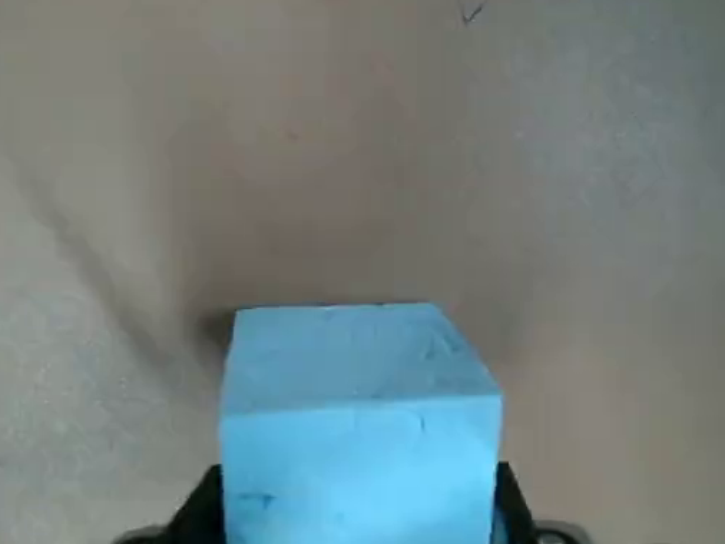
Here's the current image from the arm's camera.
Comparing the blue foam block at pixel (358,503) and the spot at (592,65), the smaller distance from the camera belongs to the blue foam block at pixel (358,503).
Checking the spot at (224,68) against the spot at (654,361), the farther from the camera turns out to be the spot at (654,361).
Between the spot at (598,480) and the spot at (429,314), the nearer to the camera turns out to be the spot at (429,314).
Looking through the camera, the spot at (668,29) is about 0.164 m away.
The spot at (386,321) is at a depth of 0.157 m.
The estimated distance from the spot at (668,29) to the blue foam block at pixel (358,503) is 0.162 m.
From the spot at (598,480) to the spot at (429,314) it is 0.107 m.
